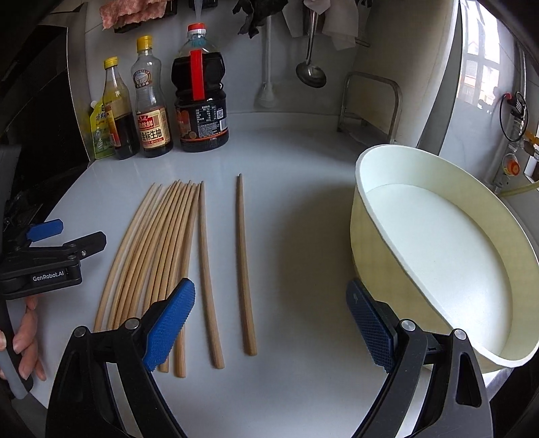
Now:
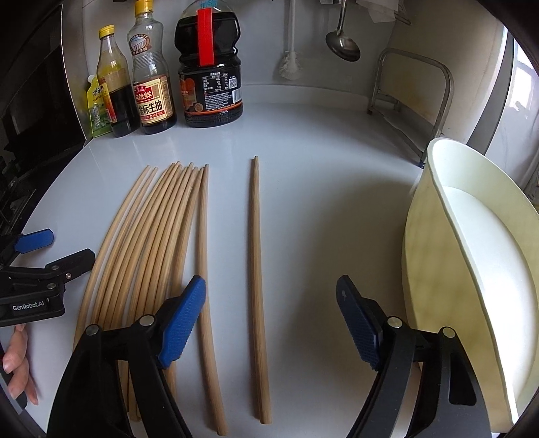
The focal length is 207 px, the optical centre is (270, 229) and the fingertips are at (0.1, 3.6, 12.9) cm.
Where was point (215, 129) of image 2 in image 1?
[207, 153]
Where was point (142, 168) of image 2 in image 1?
[149, 185]
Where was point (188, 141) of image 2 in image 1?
[184, 164]
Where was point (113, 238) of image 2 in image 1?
[129, 240]
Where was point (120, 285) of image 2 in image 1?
[137, 278]
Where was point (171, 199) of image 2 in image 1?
[176, 210]
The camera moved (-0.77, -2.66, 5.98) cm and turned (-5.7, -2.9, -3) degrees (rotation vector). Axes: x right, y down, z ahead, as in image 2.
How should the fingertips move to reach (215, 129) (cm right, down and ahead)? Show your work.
Match in image 1: (207, 153)
Lens distortion: too large to triangulate
Depth by eye ≈ 28.4 cm
Right of the camera ≈ -8.5 cm
Down from the camera ≈ -15.3 cm
Offset = (right, down, depth) - fingertips = (-8.5, -15.3, 28.4) - (0.1, 3.6, 12.9) = (-8.6, -18.9, 15.5) cm
Would closing now pinch that exact spot? no
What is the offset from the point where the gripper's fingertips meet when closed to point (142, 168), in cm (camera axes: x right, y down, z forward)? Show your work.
Match in image 1: (149, 185)
Lens distortion: too large to triangulate
Depth by eye ≈ 22.4 cm
Right of the camera ≈ -16.8 cm
Down from the camera ≈ -7.9 cm
Offset = (right, down, depth) - fingertips = (-16.8, -7.9, 22.4) - (0.1, 3.6, 12.9) = (-16.9, -11.5, 9.5) cm
Would closing now pinch that exact spot? no
